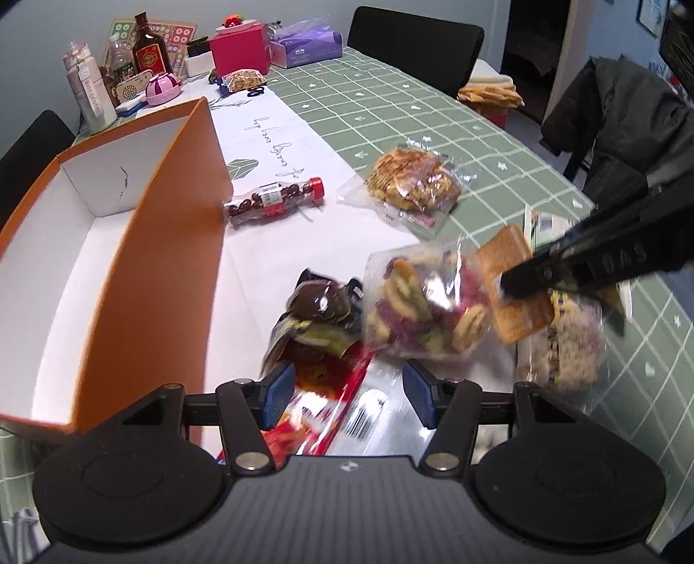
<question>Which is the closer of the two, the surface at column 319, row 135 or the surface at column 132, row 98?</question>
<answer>It's the surface at column 319, row 135.</answer>
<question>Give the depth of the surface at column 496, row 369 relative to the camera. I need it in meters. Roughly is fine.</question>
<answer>Approximately 0.21 meters.</answer>
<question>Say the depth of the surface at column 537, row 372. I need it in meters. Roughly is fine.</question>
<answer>Maybe 0.19 meters.</answer>
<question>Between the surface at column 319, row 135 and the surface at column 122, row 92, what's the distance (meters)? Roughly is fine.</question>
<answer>About 0.68 meters, straight-line.</answer>
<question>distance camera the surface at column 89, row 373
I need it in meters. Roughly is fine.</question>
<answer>0.10 meters or so.</answer>
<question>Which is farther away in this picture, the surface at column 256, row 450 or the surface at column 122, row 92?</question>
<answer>I'd go with the surface at column 122, row 92.</answer>
